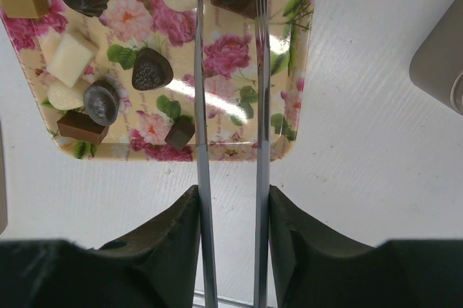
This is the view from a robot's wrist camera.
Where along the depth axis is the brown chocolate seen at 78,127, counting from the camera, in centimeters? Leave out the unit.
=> 22.9
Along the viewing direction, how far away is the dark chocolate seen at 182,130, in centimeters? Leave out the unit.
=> 23.2
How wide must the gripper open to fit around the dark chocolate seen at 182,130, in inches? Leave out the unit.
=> 0.7
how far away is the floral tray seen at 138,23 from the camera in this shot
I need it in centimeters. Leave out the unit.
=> 20.2
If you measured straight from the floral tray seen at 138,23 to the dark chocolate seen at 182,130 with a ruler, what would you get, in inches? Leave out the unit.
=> 3.3
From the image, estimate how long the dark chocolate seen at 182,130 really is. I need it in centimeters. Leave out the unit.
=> 2.6
